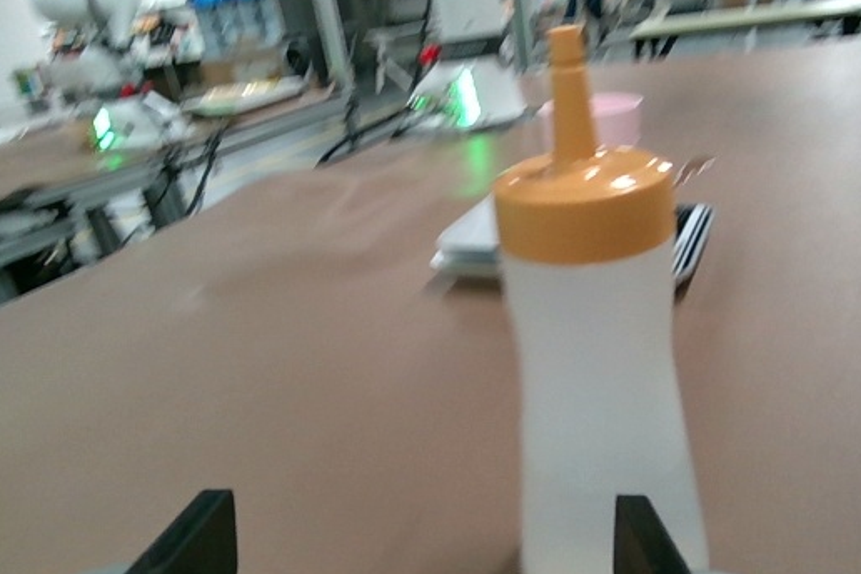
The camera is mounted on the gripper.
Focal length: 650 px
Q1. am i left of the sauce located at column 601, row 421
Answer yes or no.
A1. Yes.

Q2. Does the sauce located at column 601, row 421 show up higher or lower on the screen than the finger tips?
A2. Higher.

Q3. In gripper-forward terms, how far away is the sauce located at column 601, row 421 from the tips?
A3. 2.9 centimeters.

